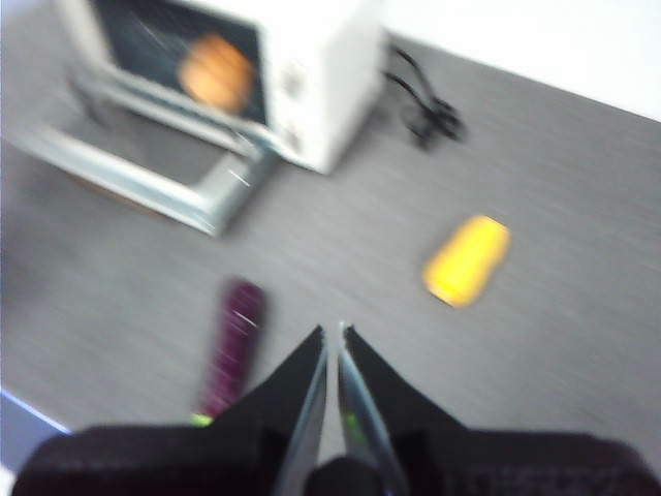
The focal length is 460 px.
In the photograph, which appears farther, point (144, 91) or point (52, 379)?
point (144, 91)

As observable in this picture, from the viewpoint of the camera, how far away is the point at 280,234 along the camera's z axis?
1.885 feet

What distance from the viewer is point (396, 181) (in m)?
0.637

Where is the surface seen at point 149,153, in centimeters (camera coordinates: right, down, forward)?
(-25.9, -12.7, 63.9)

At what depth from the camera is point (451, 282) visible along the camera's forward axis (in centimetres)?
50.6

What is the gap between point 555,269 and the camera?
56.6 centimetres

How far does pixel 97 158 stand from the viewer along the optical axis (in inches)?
22.24

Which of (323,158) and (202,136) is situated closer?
(323,158)

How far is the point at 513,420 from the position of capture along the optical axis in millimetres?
458

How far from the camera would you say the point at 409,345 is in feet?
1.634

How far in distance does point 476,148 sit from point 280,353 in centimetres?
41.8

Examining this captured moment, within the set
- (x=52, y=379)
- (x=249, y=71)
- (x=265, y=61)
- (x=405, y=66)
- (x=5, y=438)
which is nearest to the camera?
(x=5, y=438)

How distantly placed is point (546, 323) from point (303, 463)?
1.631ft

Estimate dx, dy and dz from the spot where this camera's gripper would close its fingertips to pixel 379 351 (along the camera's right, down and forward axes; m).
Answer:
(0.043, 0.086, 0.358)

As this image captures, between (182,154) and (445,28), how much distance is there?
0.486m

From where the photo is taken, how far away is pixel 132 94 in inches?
25.29

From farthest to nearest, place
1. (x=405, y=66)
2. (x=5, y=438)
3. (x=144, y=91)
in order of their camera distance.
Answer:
(x=405, y=66) > (x=144, y=91) > (x=5, y=438)

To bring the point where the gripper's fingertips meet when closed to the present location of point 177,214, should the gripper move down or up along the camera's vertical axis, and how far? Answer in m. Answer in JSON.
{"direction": "up", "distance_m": 0.062}

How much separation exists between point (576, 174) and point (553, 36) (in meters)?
0.224

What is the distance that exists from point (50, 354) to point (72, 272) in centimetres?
9.8

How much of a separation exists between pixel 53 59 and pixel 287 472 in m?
0.870

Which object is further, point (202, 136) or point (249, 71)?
point (202, 136)

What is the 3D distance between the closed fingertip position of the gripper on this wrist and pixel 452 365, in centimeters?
38.7

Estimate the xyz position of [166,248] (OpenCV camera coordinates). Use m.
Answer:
(-0.204, 0.003, 0.553)

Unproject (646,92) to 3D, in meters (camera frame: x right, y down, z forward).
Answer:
(0.471, -0.236, 0.716)

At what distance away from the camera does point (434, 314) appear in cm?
52.1

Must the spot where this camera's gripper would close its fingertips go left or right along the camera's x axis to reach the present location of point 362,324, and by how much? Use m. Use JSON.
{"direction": "right", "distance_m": 0.025}
